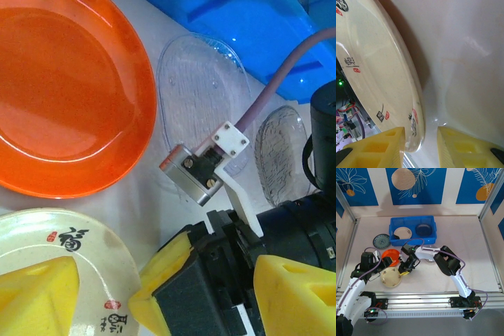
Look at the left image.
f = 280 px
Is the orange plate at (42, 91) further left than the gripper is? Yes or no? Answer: yes
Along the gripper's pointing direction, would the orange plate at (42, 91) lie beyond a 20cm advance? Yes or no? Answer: no
